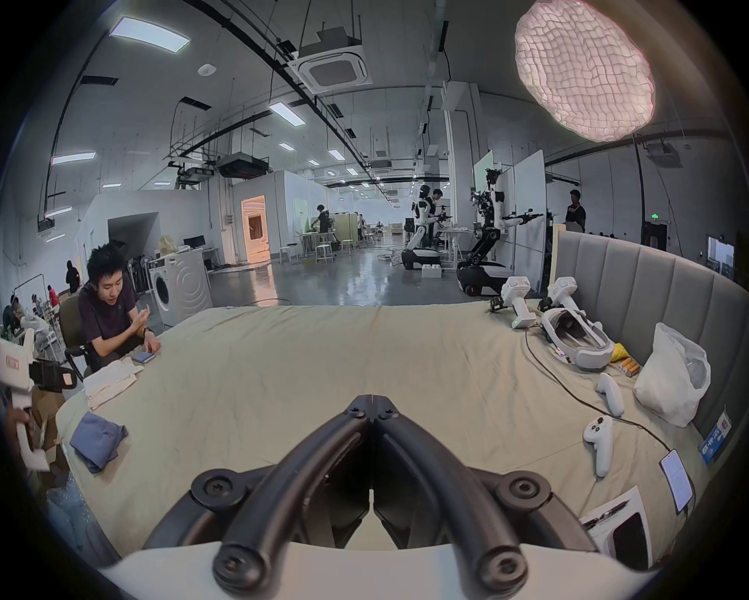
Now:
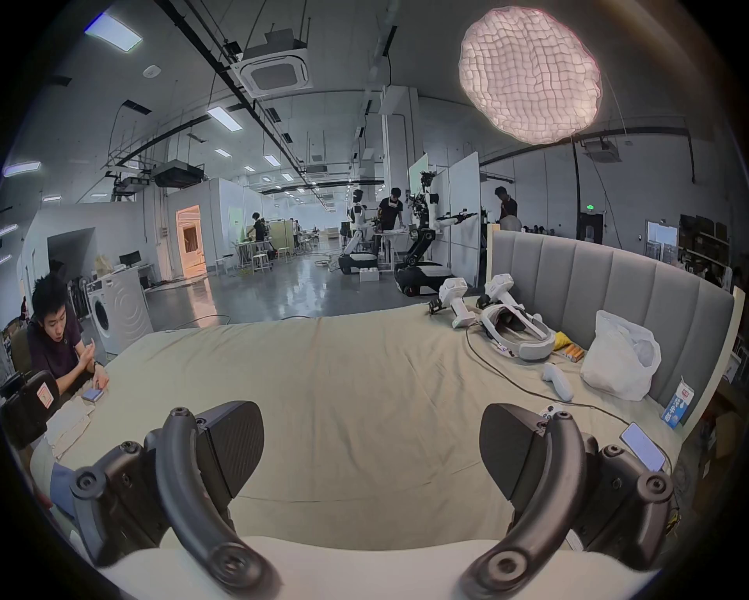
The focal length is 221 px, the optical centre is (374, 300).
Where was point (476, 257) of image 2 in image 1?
[541, 261]
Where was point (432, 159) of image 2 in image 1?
[497, 157]
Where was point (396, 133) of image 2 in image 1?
[460, 130]
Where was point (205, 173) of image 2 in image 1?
[270, 166]
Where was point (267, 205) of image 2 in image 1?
[332, 198]
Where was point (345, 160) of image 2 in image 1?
[409, 156]
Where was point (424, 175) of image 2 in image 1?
[489, 172]
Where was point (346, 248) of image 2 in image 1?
[409, 244]
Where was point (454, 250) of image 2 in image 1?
[518, 253]
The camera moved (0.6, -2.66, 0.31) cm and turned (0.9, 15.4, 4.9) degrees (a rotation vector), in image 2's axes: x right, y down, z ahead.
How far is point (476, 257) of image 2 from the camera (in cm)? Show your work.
Match in image 1: (541, 261)
Lens distortion: too large to triangulate
Depth ≈ 256.6 cm
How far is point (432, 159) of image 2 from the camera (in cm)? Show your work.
Match in image 1: (497, 157)
Lens distortion: too large to triangulate
Depth ≈ 588.5 cm
